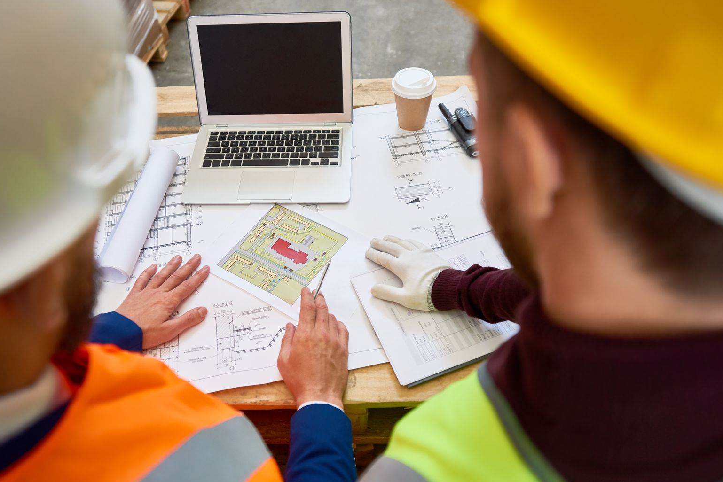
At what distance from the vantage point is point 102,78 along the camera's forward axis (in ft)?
1.60

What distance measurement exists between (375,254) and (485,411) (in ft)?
1.95

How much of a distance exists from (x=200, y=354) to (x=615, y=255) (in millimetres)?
773

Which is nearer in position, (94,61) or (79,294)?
(94,61)

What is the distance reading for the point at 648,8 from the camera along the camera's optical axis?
38 cm

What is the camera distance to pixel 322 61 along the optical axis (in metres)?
1.36

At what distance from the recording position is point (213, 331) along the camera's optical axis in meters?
1.07

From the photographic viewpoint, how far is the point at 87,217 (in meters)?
0.50

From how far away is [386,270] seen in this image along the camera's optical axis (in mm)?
1153

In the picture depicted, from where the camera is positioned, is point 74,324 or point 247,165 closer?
point 74,324

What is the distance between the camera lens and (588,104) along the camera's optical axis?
42cm

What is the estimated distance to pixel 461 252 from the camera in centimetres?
120

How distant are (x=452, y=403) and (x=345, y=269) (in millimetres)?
568

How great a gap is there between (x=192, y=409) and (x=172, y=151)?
2.71 ft

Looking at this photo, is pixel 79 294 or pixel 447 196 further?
pixel 447 196

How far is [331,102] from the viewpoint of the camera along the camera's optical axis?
1.42 meters

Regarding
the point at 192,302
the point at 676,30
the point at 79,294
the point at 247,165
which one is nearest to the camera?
the point at 676,30

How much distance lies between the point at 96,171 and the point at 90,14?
0.44ft

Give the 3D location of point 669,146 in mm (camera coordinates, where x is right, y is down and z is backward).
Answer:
(214, -66, -409)

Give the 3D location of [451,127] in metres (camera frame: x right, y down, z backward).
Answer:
(0.23, -0.29, -1.45)

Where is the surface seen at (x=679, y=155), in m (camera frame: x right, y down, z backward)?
(0.22, -0.06, -0.41)

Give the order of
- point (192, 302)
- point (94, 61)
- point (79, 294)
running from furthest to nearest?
1. point (192, 302)
2. point (79, 294)
3. point (94, 61)

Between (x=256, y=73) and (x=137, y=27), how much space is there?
1393 millimetres
